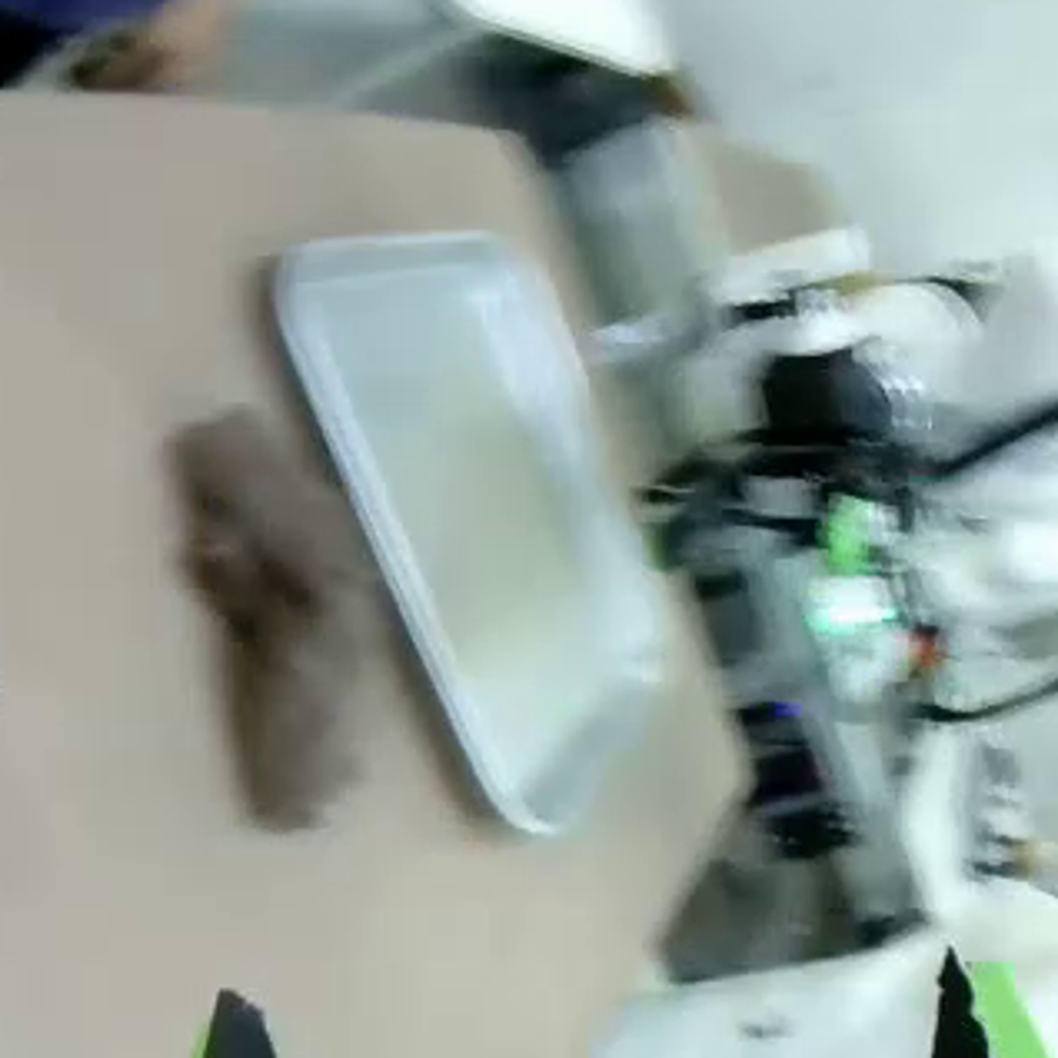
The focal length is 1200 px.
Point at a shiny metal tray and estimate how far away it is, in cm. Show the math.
Position in the image: (437, 360)
Endpoints: (385, 240), (609, 759)
Span in the image = sqrt((609 - 385)^2 + (759 - 240)^2) = 565 px
True span: about 36.4 cm
Depth = focal length * true span / span in the image = 1200 * 36.4 / 565 = 77.3 cm
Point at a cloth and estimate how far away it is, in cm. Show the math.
Position in the image: (274, 543)
Endpoints: (238, 412), (337, 792)
Span in the image = sqrt((337 - 238)^2 + (792 - 412)^2) = 393 px
True span: about 18.8 cm
Depth = focal length * true span / span in the image = 1200 * 18.8 / 393 = 57.4 cm
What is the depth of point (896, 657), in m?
2.090
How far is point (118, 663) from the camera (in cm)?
46.3
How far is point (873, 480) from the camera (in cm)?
60.3
